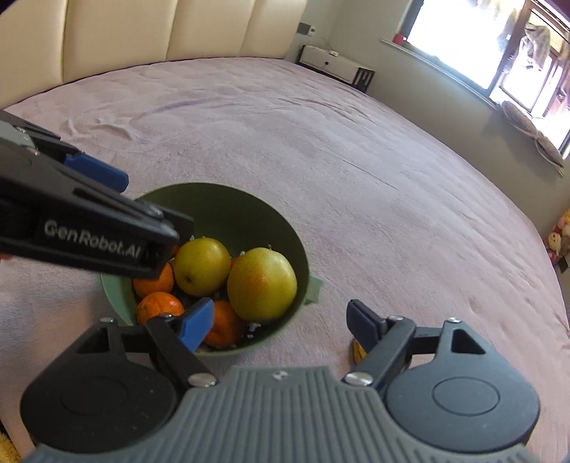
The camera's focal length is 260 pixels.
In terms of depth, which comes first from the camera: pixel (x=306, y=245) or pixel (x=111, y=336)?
Pixel (x=111, y=336) is in front.
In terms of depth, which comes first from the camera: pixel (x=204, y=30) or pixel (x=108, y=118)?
Pixel (x=108, y=118) is in front.
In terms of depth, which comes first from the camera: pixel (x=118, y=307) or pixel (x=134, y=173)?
Pixel (x=118, y=307) is in front.
